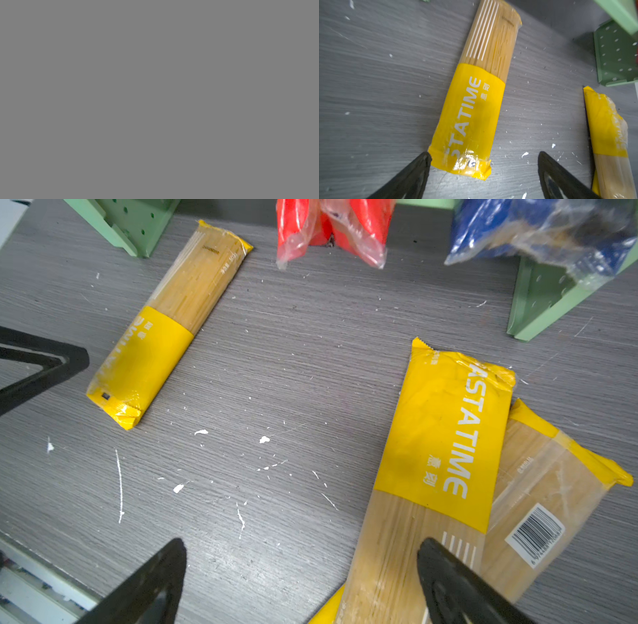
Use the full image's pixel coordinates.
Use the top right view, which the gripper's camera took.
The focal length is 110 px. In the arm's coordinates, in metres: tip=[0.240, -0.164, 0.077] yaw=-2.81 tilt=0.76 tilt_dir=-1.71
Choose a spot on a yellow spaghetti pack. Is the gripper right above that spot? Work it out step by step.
Yellow spaghetti pack: at (474, 103)
Going straight down, the gripper lands at: (467, 148)
Gap right in the image ~ 0.008 m
Gap up in the image ~ 0.050 m
Image right, in the arm's axes = (cos(yaw), sin(yaw)) = (cos(-2.81), sin(-2.81)) = (-0.946, -0.326)
Image up, in the arm's axes = (-sin(yaw), cos(yaw)) = (0.326, -0.946)
Move = gap right * image right + gap up * image up = 0.008 * (-0.946, -0.326) + 0.050 * (0.326, -0.946) = (0.009, -0.050) m
New position = tip + move = (0.240, -0.164) + (0.009, -0.050) = (0.249, -0.214) m
Distance to move = sqrt(0.009**2 + (-0.050)**2) = 0.051 m
Lined up (within 0.02 m)? 0.051 >= 0.02, so no
